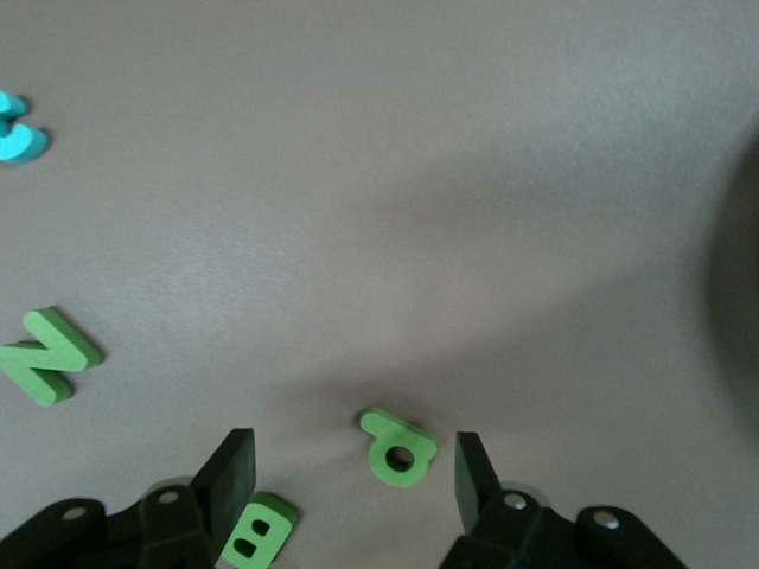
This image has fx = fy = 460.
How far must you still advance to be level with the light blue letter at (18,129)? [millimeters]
18
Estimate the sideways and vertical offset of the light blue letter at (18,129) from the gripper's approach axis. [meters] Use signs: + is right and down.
(-0.127, -0.121)
